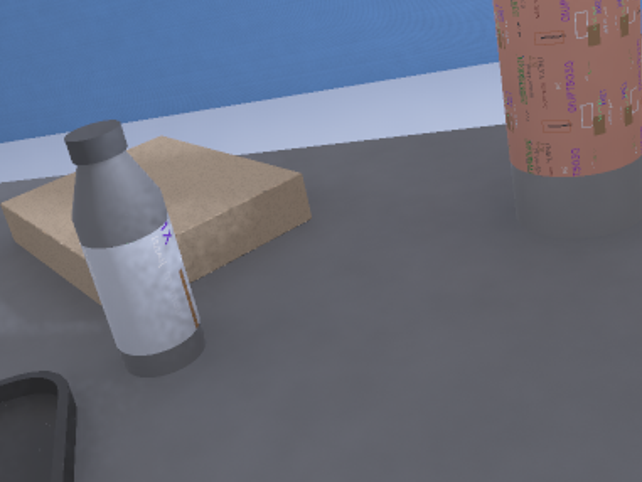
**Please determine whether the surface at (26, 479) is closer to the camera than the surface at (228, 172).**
yes

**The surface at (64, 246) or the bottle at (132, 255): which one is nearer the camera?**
Looks like the bottle at (132, 255).

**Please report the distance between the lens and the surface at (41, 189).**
I'd estimate 644 mm.

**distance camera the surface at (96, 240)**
Somewhere near 392 mm.

